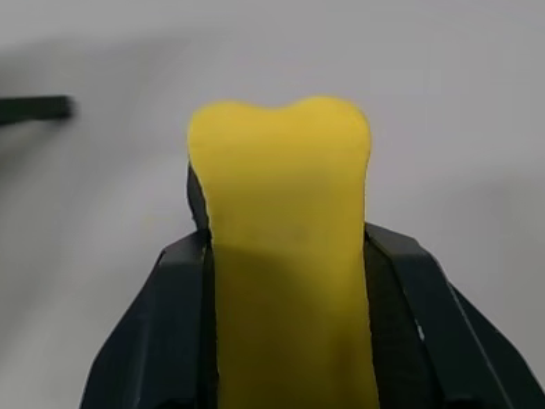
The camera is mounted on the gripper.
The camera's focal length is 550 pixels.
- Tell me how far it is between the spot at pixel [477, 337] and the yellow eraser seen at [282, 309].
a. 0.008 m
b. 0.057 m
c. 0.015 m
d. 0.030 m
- d. 0.030 m
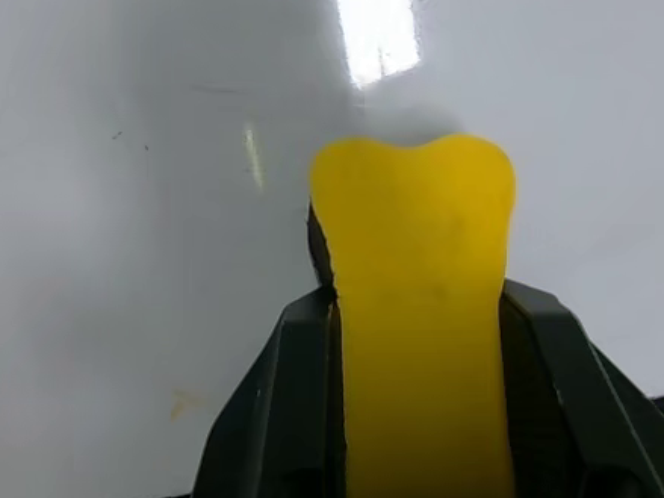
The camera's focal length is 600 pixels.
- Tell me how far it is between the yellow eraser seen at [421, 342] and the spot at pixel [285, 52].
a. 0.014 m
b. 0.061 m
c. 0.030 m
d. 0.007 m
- b. 0.061 m
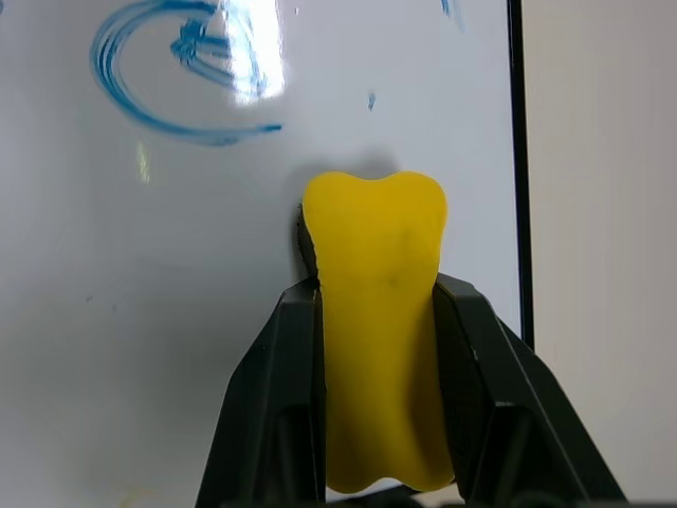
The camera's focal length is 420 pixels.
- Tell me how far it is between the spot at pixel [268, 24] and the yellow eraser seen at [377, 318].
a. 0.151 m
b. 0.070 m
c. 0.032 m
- b. 0.070 m
